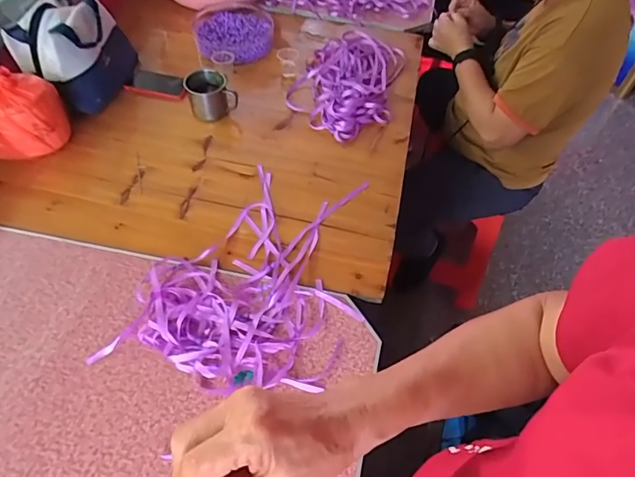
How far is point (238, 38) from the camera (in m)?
1.165
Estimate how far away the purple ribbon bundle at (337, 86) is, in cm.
109.9
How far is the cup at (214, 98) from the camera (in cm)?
100.3
